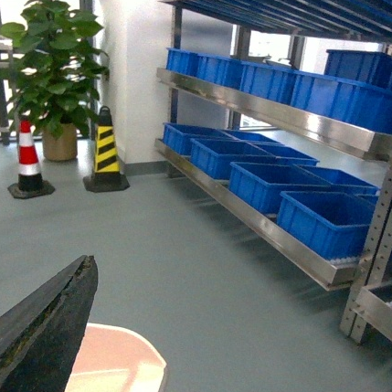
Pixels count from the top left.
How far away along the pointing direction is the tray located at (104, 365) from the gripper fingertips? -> about 8.2 centimeters
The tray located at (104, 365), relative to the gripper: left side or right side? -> left
